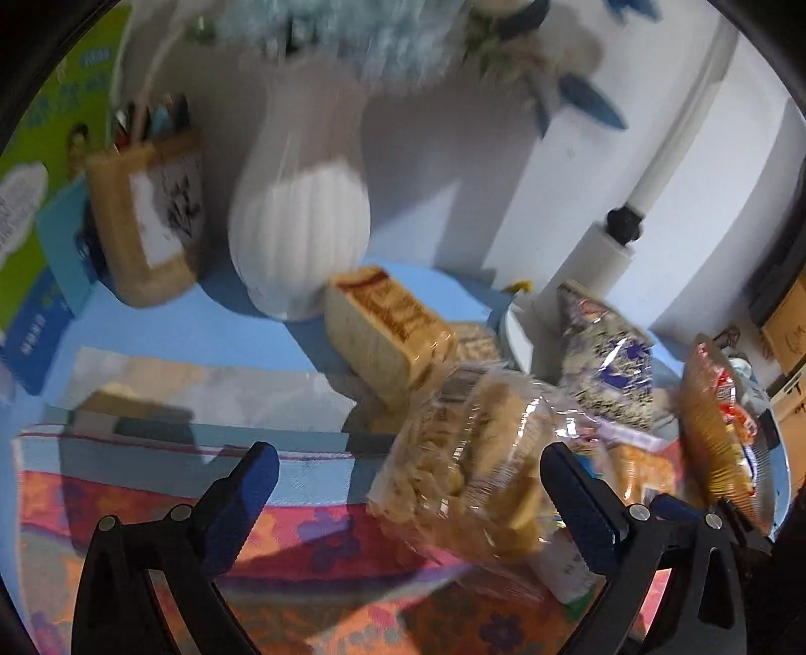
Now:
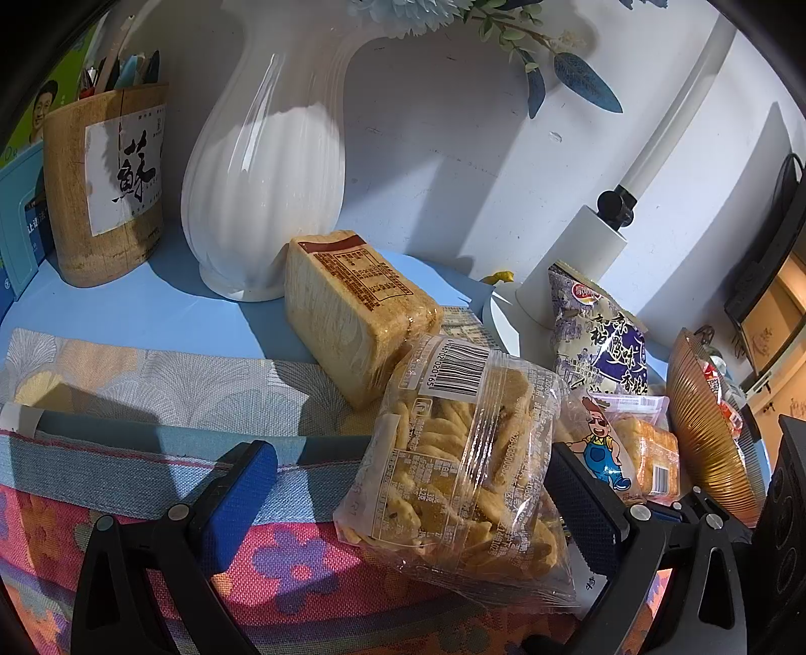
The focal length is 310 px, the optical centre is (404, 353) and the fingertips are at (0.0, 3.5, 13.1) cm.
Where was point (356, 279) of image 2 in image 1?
[388, 313]
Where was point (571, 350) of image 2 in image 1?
[574, 363]
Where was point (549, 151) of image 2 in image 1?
[561, 168]
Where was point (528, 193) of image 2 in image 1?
[543, 209]
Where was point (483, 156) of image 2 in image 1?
[498, 177]
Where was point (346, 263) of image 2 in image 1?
[378, 299]
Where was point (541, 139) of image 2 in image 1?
[553, 157]
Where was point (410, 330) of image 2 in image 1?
[434, 352]
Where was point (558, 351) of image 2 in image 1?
[562, 365]
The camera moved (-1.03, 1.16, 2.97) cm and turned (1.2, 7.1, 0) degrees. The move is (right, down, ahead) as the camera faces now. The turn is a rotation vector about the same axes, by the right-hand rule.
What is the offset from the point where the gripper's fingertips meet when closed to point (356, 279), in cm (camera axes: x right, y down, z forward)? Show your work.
Same point in image 1: (388, 313)
Lens distortion: small
With the camera's turn undone = (388, 313) rotated by (-1.2, -7.1, 0) degrees = (349, 319)
Shift in y = 319 - 279 = 40 px
Pixels from centre = 319 - 353 = -34 px
Depth = (focal length * move down - pixels from centre * move ahead) / shift = (310 * 1.16 - (-34) * 2.97) / 40 = (359.6 - (-100.98)) / 40 = 460.58 / 40 = 11.5 cm
Right of the camera = (x - centre x) * depth / focal length = (356 - 404) * 11.5 / 310 = -1.8 cm
Down from the camera = (y - centre y) * depth / focal length = (279 - 353) * 11.5 / 310 = -2.7 cm
From the fingertips = (right, down, depth) - fingertips = (-1.8, -2.7, 11.5) - (0.0, 3.5, 13.1) = (-1.8, -6.2, -1.6) cm
Is that point where the fingertips would close? no
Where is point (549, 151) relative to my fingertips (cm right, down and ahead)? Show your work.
Same point in image 1: (561, 168)
Lens distortion: large, but it mostly cancels out here
With the camera's turn undone = (561, 168) rotated by (-1.2, -7.1, 0) degrees = (514, 186)
Shift in x = 514 - 549 = -35 px
Pixels from centre = 514 - 404 = 110 px
Depth = (focal length * move right - pixels from centre * move ahead) / shift = (310 * (-1.03) - 110 * 2.97) / (-35) = (-319.3 - 326.7) / (-35) = -646 / (-35) = 18.5 cm
Right of the camera ~ 11.4 cm
Down from the camera ~ -15.8 cm
From the fingertips = (right, down, depth) - fingertips = (11.4, -15.8, 18.5) - (0.0, 3.5, 13.1) = (11.4, -19.3, 5.4) cm
Is that point where the fingertips would close? no
